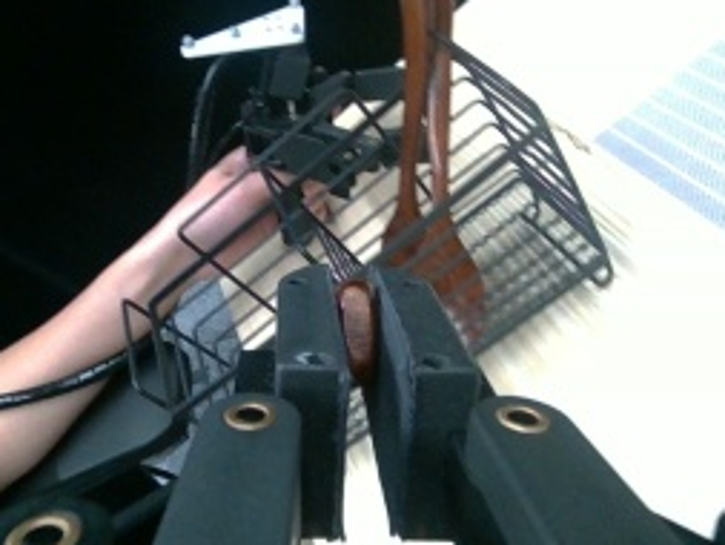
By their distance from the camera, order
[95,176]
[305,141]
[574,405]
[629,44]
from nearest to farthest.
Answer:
1. [574,405]
2. [305,141]
3. [629,44]
4. [95,176]

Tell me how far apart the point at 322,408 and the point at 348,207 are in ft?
1.29

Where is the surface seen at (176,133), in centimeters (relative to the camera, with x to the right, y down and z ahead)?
(-35.7, -26.6, 115.7)

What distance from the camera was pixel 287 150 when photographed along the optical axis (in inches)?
15.47

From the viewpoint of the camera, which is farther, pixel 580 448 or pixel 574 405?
pixel 574 405

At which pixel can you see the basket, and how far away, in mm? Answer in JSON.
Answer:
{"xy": [517, 205], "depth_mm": 399}

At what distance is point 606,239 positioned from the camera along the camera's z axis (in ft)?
1.18

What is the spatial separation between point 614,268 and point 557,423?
299mm

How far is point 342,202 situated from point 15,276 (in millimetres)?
1028

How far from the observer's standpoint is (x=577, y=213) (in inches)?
12.44

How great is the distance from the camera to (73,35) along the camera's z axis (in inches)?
38.60

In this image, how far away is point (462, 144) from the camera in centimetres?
43.5

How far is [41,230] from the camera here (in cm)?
120.3

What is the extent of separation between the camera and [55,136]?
109.1 cm

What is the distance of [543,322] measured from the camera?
1.155 ft

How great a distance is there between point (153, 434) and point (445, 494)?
375 millimetres

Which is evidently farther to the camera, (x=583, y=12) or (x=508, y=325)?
(x=583, y=12)

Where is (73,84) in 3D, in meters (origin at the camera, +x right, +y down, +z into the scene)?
(-0.509, -0.331, 1.040)
